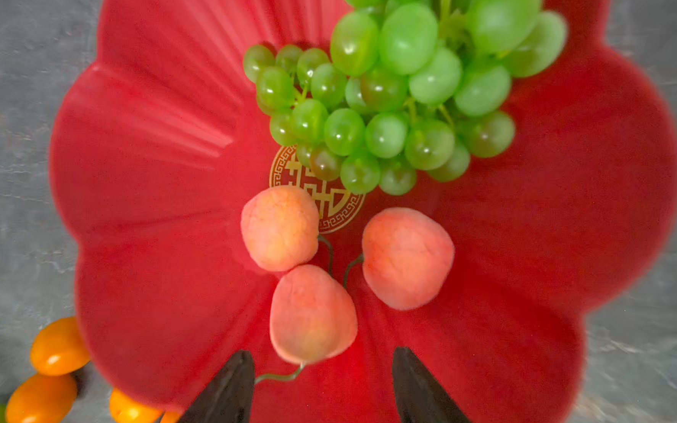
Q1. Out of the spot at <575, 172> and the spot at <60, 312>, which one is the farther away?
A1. The spot at <60, 312>.

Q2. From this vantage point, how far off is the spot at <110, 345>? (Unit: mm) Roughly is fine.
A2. Approx. 115 mm.

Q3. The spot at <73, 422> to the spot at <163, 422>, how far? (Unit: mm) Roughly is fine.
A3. Approx. 106 mm.

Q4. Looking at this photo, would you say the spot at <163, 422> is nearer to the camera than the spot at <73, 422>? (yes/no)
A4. Yes.

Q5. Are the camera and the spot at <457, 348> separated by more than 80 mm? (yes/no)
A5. Yes.

